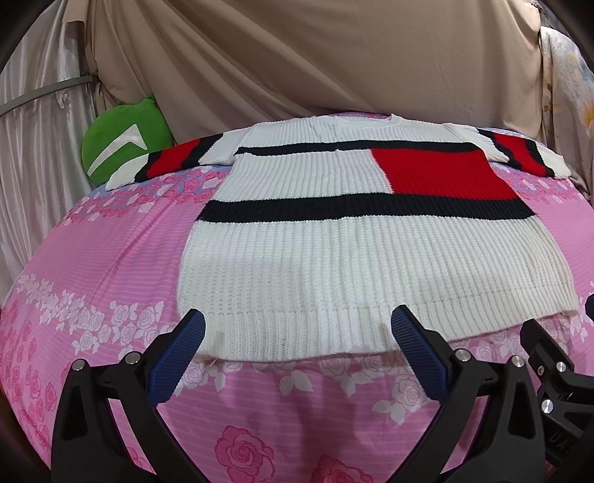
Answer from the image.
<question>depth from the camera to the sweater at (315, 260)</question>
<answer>17.8 cm</answer>
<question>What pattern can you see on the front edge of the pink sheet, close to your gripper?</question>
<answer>It has a floral pattern of roses in white and darker pink.</answer>
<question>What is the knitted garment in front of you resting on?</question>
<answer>It is spread out flat on a surface covered with a pink sheet.</answer>
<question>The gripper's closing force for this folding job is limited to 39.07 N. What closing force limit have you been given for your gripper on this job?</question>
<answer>My gripper's closing force is limited to 39.07 N.</answer>
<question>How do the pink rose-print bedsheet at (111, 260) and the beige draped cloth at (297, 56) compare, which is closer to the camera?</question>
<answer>the pink rose-print bedsheet</answer>
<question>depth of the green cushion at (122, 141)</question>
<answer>50.4 cm</answer>
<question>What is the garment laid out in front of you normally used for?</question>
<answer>Keeping the upper body warm</answer>
